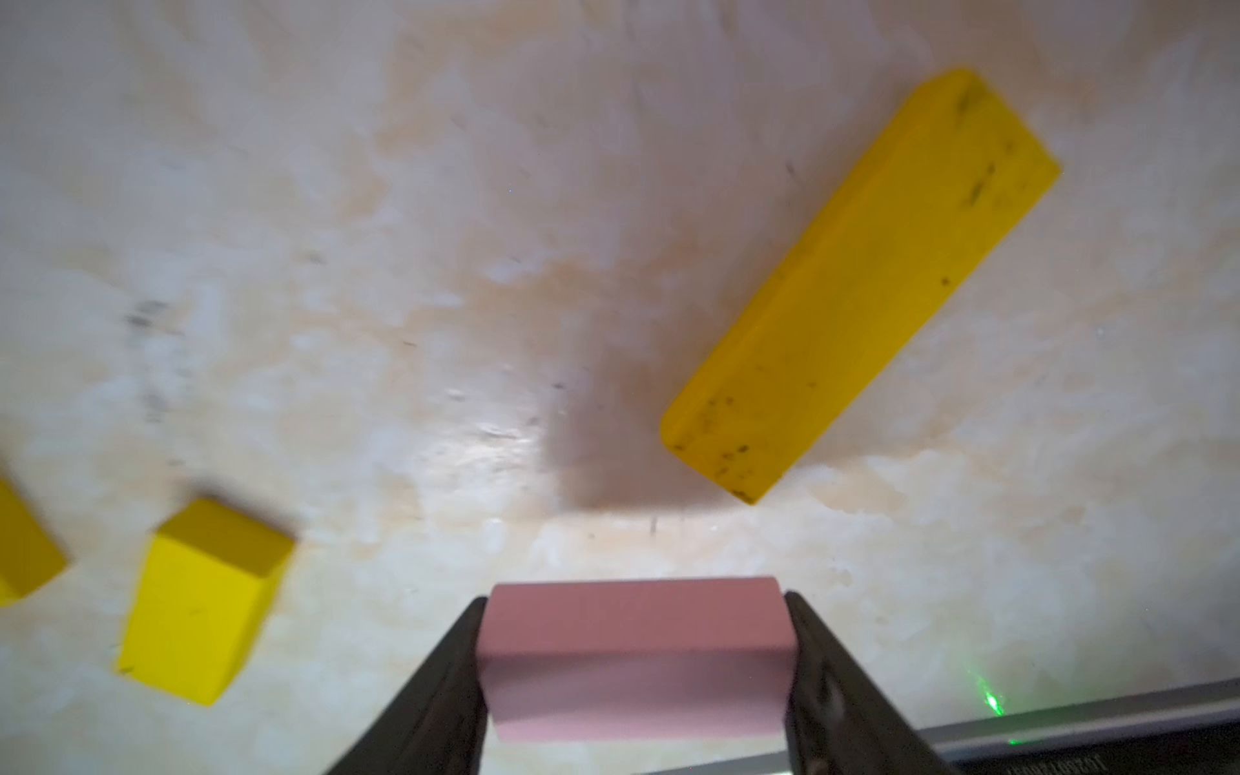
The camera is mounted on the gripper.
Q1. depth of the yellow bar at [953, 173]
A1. 86 mm from the camera.

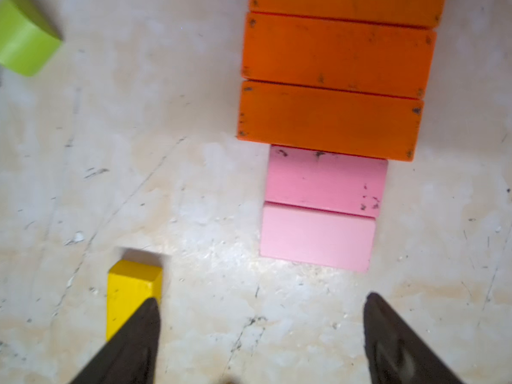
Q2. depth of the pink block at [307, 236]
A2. 157 mm from the camera.

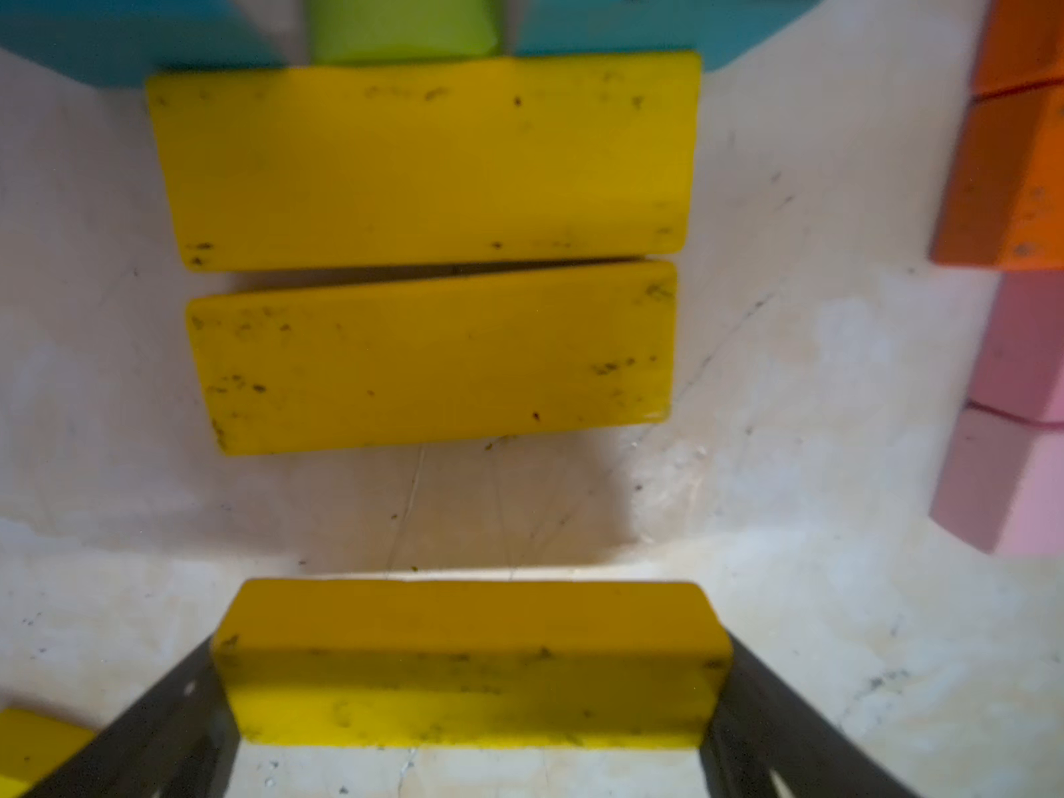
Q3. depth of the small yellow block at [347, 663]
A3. 78 mm from the camera.

